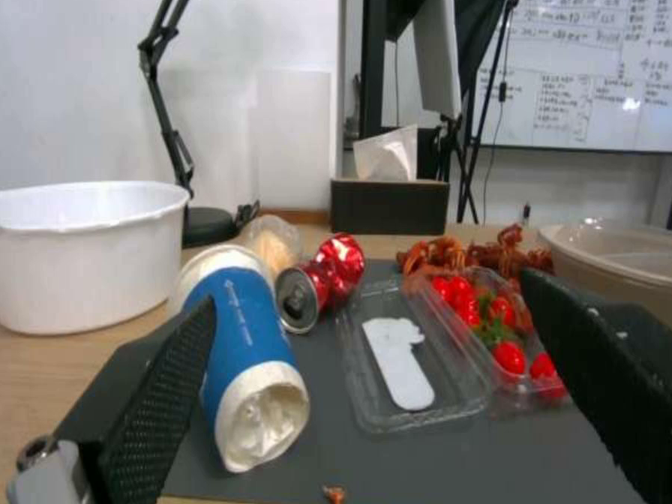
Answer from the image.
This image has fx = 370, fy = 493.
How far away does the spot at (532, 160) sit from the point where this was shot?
268.0 centimetres
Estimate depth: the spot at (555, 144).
248.0 centimetres
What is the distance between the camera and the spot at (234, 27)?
75.8 centimetres
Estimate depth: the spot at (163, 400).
8.1 centimetres
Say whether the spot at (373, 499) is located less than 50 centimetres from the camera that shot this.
yes
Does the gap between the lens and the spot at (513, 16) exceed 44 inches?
yes
